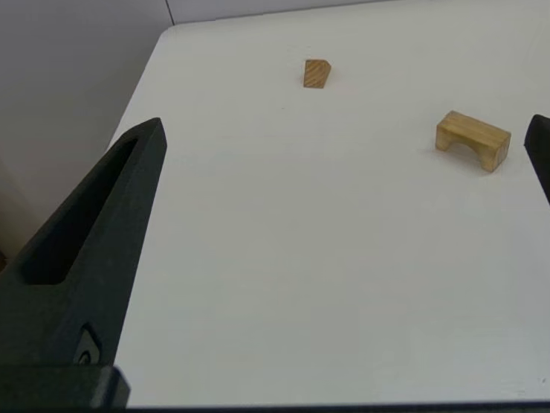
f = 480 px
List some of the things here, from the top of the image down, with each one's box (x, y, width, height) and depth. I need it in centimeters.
- small wooden block: [303, 60, 28, 29], 57.4 cm
- small wooden block: [436, 111, 75, 61], 42.6 cm

